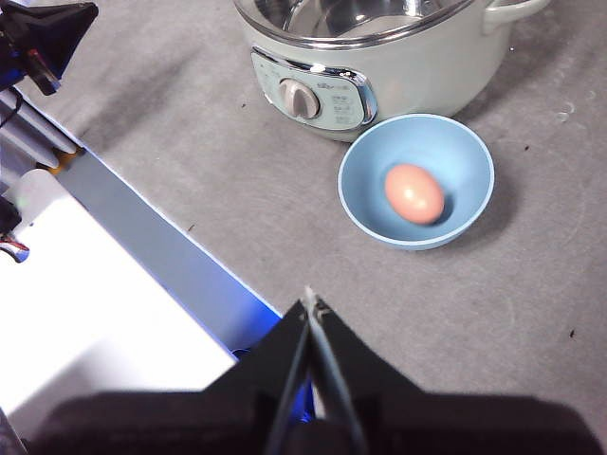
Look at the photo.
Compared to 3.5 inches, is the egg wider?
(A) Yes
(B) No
(B) No
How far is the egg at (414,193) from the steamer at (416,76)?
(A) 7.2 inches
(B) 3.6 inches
(B) 3.6 inches
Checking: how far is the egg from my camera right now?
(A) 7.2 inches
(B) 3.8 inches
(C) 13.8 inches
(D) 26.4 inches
(C) 13.8 inches
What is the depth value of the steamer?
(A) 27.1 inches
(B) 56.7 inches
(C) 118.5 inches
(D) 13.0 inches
(D) 13.0 inches
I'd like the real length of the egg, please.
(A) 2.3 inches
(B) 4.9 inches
(A) 2.3 inches
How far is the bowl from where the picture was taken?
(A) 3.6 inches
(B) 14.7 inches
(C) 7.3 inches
(B) 14.7 inches
